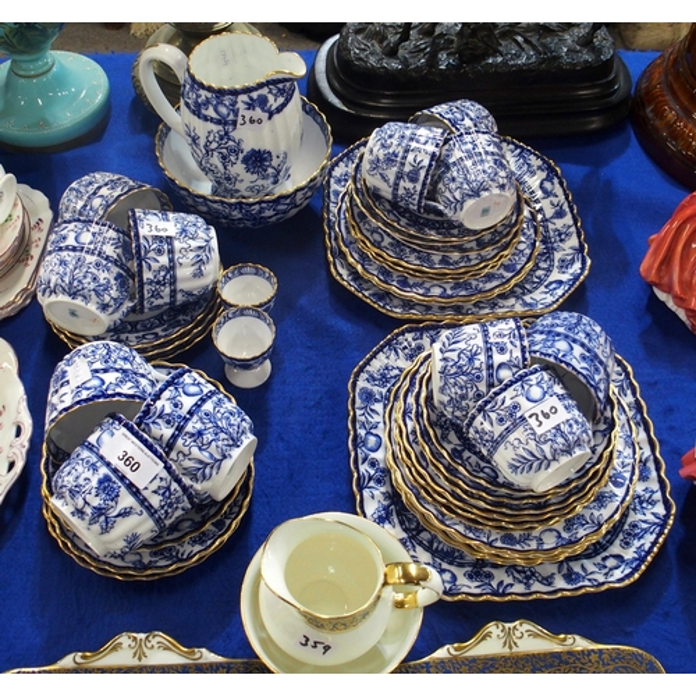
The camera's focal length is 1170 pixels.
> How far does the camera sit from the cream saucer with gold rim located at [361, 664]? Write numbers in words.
Seven hundred thirty-six millimetres
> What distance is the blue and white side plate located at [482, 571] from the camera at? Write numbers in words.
Eight hundred three millimetres
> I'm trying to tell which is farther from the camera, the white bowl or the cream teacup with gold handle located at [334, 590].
The white bowl
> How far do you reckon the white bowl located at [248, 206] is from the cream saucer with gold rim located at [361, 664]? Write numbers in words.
Three hundred seventy-nine millimetres
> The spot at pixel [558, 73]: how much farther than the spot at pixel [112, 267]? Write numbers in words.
One hundred eighty millimetres
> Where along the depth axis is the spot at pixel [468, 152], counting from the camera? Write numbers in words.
Nine hundred two millimetres
